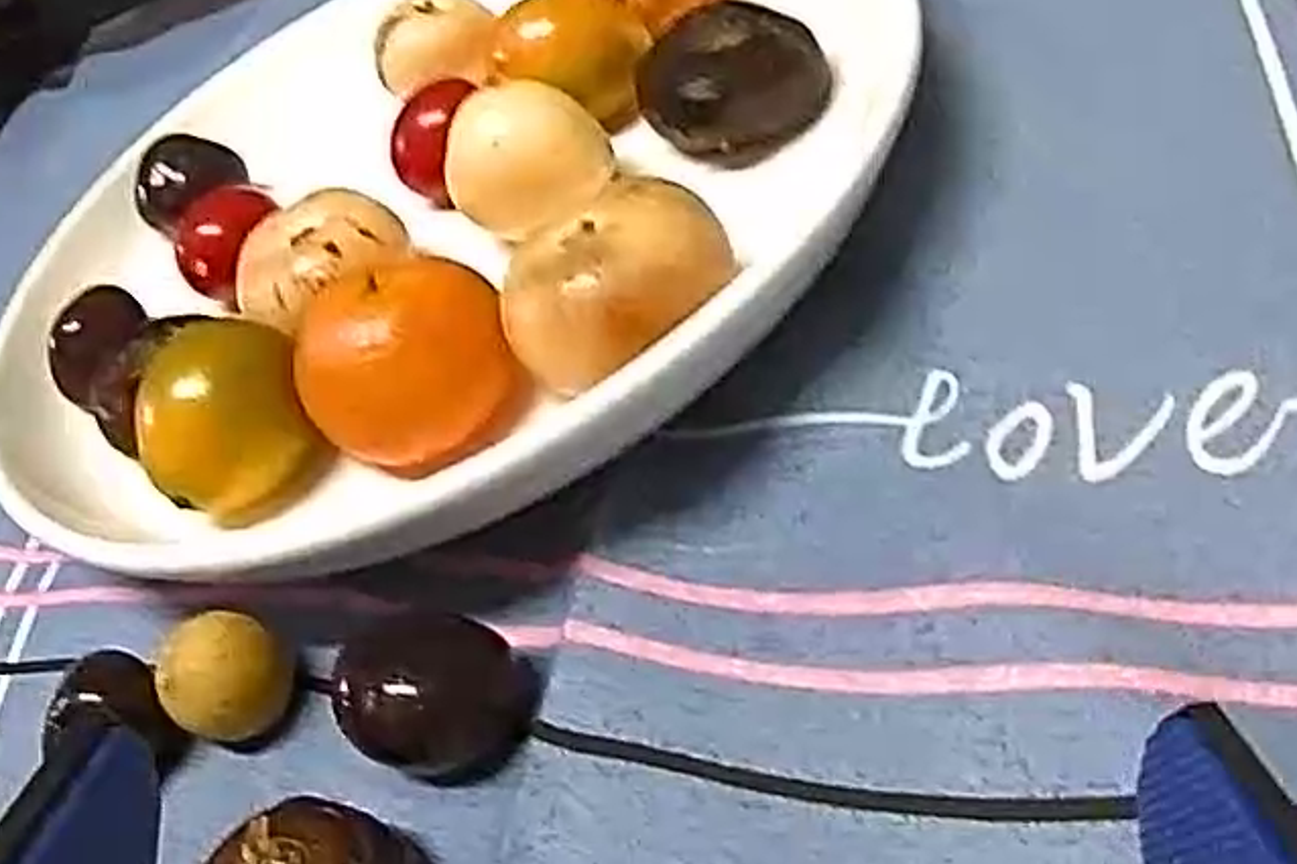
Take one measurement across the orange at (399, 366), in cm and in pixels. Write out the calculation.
Actual span ≈ 4.3 cm
Edge pixels: (300, 399), (503, 333)
Span in pixels = √((503 − 300)² + (399 − 333)²) = 213 px
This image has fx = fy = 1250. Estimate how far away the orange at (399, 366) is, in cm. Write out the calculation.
Depth = focal length × actual span ÷ span in pixels = 1250 × 4.3 ÷ 213 = 25.2 cm
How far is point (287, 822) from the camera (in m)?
0.185
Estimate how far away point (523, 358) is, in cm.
23.2
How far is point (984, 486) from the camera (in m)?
0.201
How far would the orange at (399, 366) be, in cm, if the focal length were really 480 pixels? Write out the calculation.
Depth = focal length × actual span ÷ span in pixels = 480 × 4.3 ÷ 213 = 9.7 cm
